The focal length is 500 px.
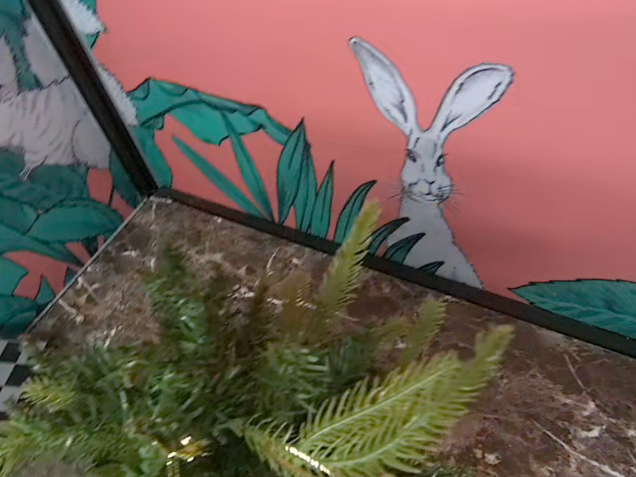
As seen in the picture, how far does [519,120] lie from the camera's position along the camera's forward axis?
48.9 cm

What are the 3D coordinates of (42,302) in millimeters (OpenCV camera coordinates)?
(-452, 102, 823)

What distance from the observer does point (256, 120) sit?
0.684 meters

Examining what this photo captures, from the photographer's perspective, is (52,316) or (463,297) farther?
(52,316)

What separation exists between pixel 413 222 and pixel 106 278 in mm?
482

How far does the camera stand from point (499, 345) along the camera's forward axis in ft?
0.549

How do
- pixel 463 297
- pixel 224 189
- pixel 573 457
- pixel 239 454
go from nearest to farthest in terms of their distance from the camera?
pixel 239 454 < pixel 573 457 < pixel 463 297 < pixel 224 189

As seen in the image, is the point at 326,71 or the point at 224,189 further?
the point at 224,189

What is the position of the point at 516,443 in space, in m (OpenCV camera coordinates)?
(0.212, 0.205, 0.518)

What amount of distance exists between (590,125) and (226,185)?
0.538m

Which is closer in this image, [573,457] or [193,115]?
[573,457]

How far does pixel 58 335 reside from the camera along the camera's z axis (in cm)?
73.0

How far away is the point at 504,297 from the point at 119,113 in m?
0.650

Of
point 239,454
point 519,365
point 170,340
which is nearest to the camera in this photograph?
point 239,454

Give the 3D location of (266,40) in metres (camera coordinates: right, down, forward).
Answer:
(-0.059, -0.206, 0.590)

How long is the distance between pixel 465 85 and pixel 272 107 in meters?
0.254

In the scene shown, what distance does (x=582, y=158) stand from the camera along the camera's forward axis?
18.81 inches

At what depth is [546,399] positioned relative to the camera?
0.543 meters

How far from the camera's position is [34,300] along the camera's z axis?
2.654 ft

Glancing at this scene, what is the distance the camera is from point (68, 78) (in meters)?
0.785

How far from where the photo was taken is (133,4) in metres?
0.661

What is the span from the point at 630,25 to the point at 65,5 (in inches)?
27.33

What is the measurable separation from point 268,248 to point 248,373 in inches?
20.79
